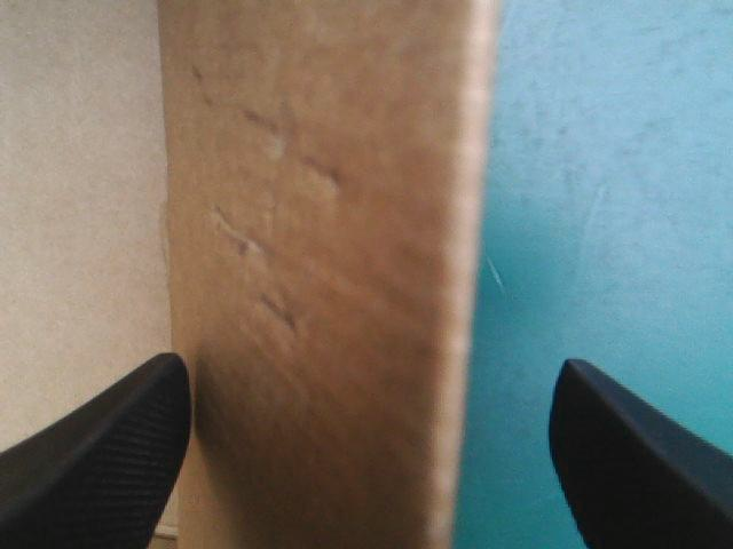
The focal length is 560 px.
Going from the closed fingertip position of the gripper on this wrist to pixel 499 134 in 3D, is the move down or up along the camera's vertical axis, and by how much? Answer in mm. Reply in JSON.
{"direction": "up", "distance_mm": 63}

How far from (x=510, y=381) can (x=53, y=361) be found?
140 millimetres

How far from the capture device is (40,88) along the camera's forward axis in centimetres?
16.0

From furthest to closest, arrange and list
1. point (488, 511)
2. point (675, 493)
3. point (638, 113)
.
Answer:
point (488, 511)
point (638, 113)
point (675, 493)

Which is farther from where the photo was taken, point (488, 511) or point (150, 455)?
point (488, 511)

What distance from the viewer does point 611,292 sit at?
0.516ft

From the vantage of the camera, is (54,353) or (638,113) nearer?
(638,113)

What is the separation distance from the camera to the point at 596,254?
156mm

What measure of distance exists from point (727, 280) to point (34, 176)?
0.195 m

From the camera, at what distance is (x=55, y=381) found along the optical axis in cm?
17.9

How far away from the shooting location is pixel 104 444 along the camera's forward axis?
86 millimetres

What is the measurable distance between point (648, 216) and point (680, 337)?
0.036 metres

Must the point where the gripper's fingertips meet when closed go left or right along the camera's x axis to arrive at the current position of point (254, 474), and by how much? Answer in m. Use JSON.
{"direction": "left", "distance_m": 0.021}

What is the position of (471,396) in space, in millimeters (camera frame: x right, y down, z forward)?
(32, 44, 168)

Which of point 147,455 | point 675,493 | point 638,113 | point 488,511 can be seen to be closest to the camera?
point 675,493

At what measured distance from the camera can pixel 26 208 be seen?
0.167m

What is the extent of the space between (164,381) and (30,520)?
0.040 metres

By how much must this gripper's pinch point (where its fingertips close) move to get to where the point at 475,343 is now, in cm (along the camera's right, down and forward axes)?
(3.1, -0.4, 4.2)

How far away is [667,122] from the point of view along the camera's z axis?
0.147 m

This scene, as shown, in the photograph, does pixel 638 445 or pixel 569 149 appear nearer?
pixel 638 445

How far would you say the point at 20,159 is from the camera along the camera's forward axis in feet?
0.540

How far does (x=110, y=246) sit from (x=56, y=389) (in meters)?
0.052

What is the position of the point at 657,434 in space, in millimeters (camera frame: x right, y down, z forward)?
(46, 29, 89)

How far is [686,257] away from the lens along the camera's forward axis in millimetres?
153

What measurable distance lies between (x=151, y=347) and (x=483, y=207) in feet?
0.352

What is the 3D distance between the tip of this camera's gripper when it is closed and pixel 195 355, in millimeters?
42

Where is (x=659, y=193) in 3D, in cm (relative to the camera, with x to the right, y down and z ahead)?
(7.8, -1.4, 15.1)
